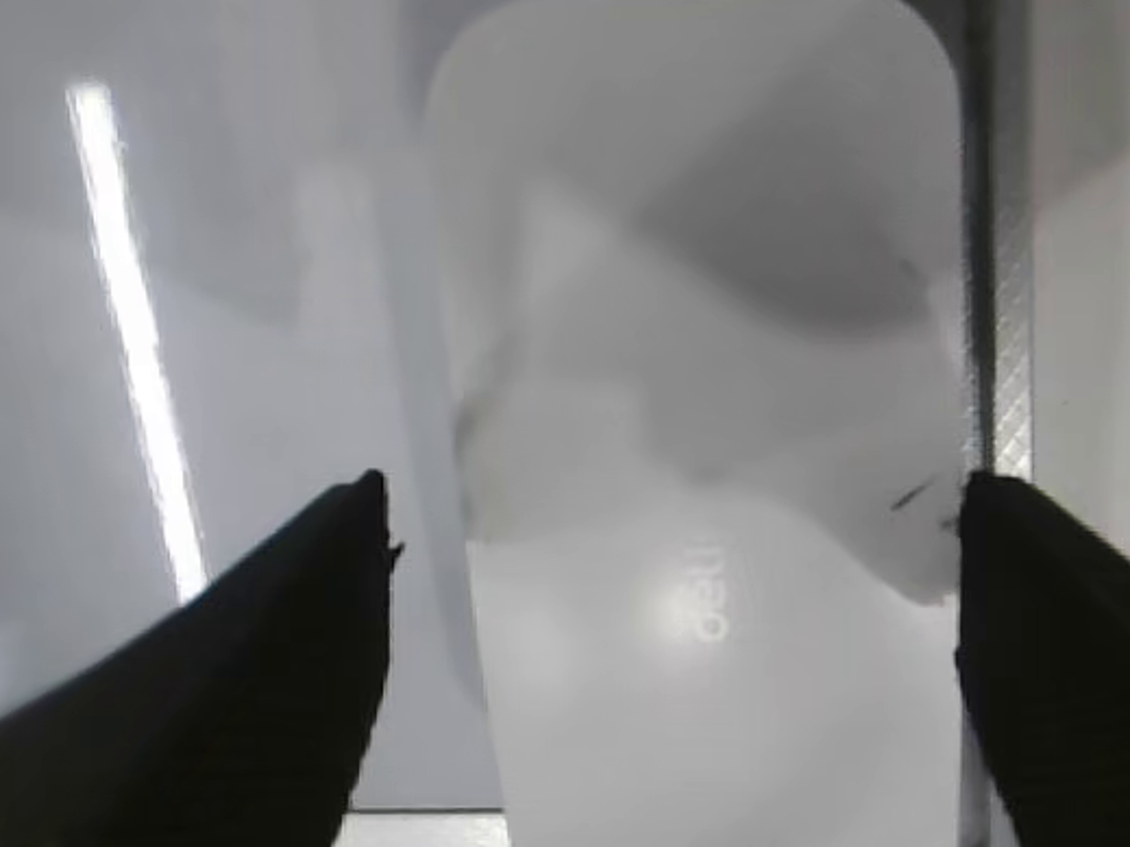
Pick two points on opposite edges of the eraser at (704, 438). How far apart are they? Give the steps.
True size: about 6.4 cm
Edge pixels: (455, 446), (966, 430)
Size in pixels = sqrt((966 - 455)^2 + (446 - 430)^2) = 511 px
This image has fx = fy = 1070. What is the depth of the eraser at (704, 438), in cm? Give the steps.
Depth = focal length * true size / size in pixels = 1070 * 6.4 / 511 = 13.4 cm
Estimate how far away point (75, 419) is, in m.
0.175
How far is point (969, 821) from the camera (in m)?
0.175
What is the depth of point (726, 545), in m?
0.135
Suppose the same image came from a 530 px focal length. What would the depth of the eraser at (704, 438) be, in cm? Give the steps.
Depth = focal length * true size / size in pixels = 530 * 6.4 / 511 = 6.6 cm
